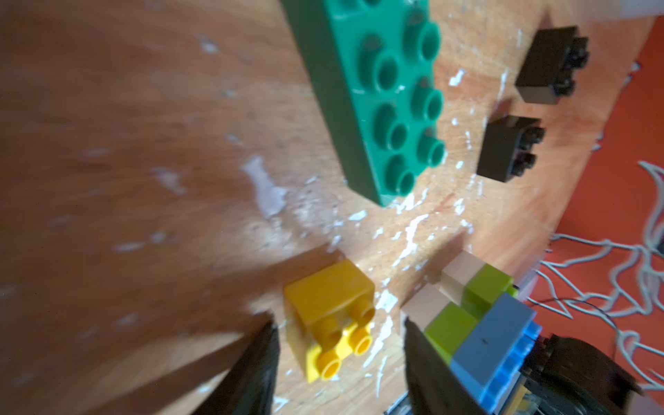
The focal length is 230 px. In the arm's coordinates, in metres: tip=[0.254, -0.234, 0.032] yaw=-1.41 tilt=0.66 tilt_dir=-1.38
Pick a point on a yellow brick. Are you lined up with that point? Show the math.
Yellow brick: at (332, 316)
Where the gripper would land if lowered vertically: (336, 333)
Gap right in the image ≈ -0.004 m
Gap up in the image ≈ 0.017 m
Image right, in the arm's axes = (cos(yaw), sin(yaw)) = (cos(-1.41), sin(-1.41)) = (0.160, -0.987)
Image up, in the arm's axes = (-sin(yaw), cos(yaw)) = (0.987, 0.160)
Move = gap right · image right + gap up · image up = -0.004 · (0.160, -0.987) + 0.017 · (0.987, 0.160) = (0.016, 0.007) m
Target = tip + move = (0.254, -0.234) + (0.016, 0.007) = (0.270, -0.227) m
Length of the move = √(0.016² + 0.007²) = 0.017 m
Lined up (within 0.02 m)? 0.017 < 0.02, so yes
